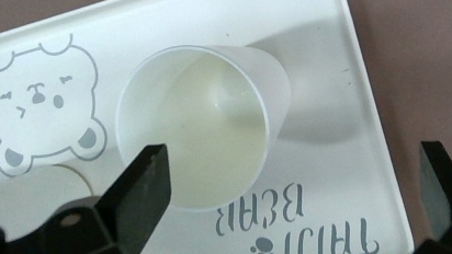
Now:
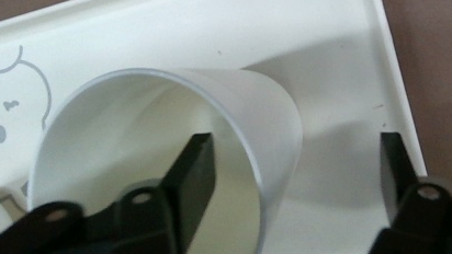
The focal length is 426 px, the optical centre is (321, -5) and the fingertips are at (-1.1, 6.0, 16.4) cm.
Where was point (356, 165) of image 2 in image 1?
[330, 112]
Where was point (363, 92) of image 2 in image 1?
[334, 60]
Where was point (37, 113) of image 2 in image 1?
[87, 85]
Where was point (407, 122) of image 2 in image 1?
[364, 81]
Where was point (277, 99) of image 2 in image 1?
[272, 66]
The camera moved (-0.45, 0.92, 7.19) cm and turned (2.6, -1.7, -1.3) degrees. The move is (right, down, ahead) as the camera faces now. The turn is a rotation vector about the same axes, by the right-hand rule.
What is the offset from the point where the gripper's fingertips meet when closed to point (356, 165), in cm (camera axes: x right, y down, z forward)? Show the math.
Match in image 1: (330, 112)
Lens distortion: small
Corrected for the turn = (330, 112) rotated by (-2.6, 1.7, 1.3) degrees = (340, 134)
Parallax in y = 134 - 165 = -31 px
Pixels from centre = 134 - (-5) = 139 px
Depth = (focal length * move down - pixels from centre * move ahead) / parallax = (426 * 0.92 - 139 * 7.19) / (-31) = (391.92 - 999.41) / (-31) = -607.49 / (-31) = 19.6 cm
Right of the camera = (x - centre x) * depth / focal length = (356 - 321) * 19.6 / 426 = 1.6 cm
Down from the camera = (y - centre y) * depth / focal length = (165 - (-5)) * 19.6 / 426 = 7.8 cm
Offset = (right, down, depth) - fingertips = (1.6, 7.8, 19.6) - (-1.1, 6.0, 16.4) = (2.7, 1.8, 3.2) cm
Would the fingertips close on that exact spot? no
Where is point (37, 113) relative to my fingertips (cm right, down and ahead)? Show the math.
Match in image 1: (87, 85)
Lens distortion: small
Corrected for the turn = (87, 85) rotated by (-2.6, 1.7, 1.3) degrees = (99, 99)
Parallax in x = 99 - 37 = 62 px
Pixels from centre = 99 - 321 = -222 px
Depth = (focal length * move right - pixels from centre * move ahead) / parallax = (426 * (-0.45) - (-222) * 7.19) / 62 = (-191.7 - (-1596.18)) / 62 = 1404.48 / 62 = 22.7 cm
Right of the camera ≈ -15.3 cm
Down from the camera ≈ 6.4 cm
Offset = (right, down, depth) - fingertips = (-15.3, 6.4, 22.7) - (-1.1, 6.0, 16.4) = (-14.2, 0.4, 6.3) cm
Would the fingertips close on that exact spot? no
